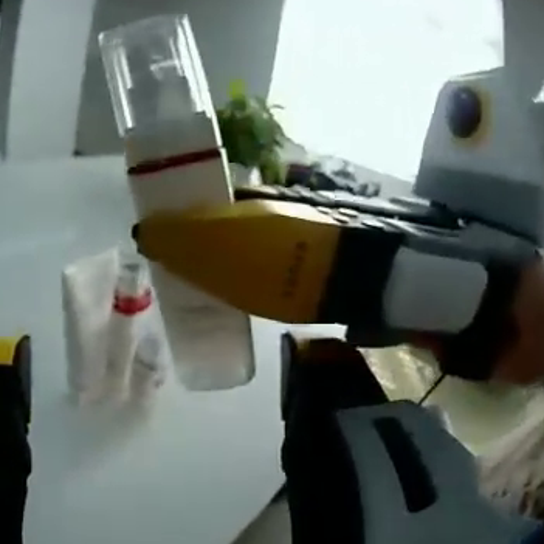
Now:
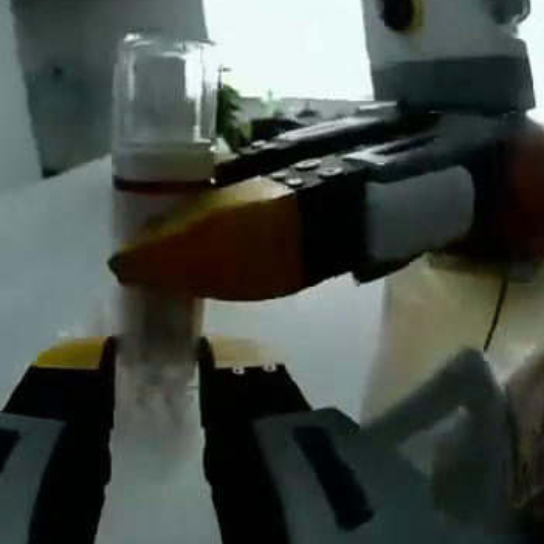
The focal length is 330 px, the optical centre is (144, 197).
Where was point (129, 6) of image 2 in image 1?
[207, 21]
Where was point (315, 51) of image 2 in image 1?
[368, 119]
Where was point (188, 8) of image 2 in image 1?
[262, 39]
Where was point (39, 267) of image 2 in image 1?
[51, 231]
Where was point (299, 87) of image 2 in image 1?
[344, 149]
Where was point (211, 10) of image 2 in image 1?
[283, 50]
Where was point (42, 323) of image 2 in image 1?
[39, 279]
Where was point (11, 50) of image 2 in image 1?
[83, 29]
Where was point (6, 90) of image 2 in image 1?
[67, 65]
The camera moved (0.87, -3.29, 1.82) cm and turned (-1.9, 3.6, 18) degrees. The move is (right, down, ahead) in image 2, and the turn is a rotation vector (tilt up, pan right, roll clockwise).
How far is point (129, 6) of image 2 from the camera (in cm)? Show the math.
Match in image 1: (207, 21)
Lens distortion: too large to triangulate
Estimated depth ≈ 241.8 cm
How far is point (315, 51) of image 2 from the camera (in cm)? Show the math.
Match in image 1: (368, 119)
Lens distortion: too large to triangulate
Estimated depth ≈ 180.9 cm
